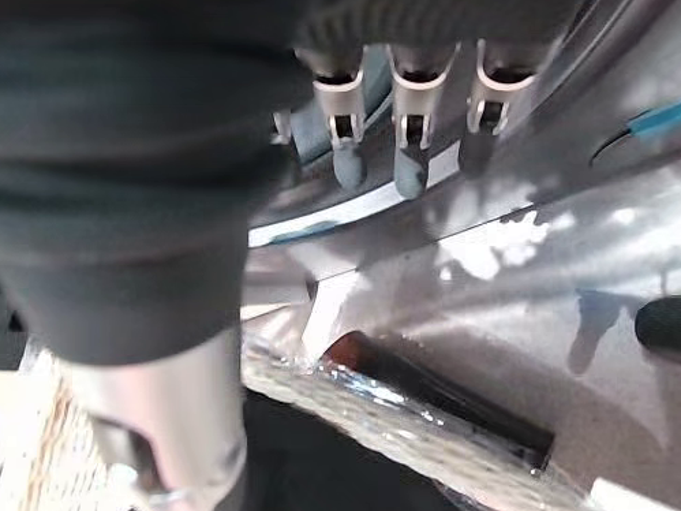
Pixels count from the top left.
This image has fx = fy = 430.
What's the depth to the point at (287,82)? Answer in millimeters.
61 mm

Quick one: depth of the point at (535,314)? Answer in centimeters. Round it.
68 cm

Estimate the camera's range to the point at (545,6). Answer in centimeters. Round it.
7 cm

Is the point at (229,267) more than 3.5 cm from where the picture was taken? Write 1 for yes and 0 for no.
1

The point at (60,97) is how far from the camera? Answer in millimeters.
48 mm

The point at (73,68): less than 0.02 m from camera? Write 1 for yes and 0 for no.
0

